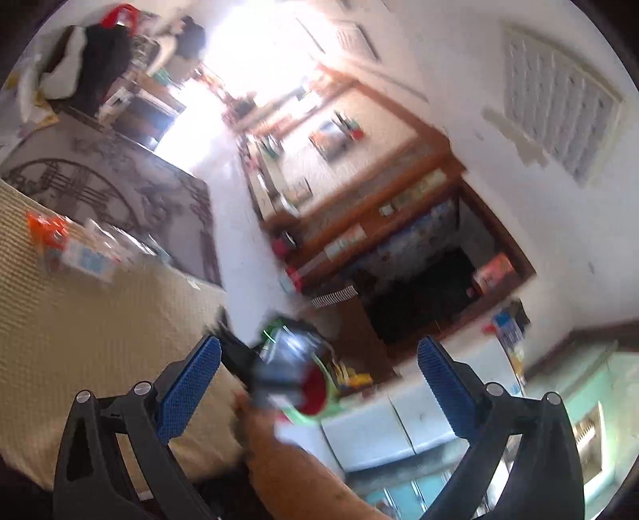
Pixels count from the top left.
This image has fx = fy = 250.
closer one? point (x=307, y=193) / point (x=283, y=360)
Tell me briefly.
The nearer one is point (x=283, y=360).
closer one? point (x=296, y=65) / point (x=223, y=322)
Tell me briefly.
The nearer one is point (x=223, y=322).
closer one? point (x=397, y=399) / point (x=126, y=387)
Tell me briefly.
The nearer one is point (x=126, y=387).
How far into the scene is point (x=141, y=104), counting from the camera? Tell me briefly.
The depth is 46 inches.
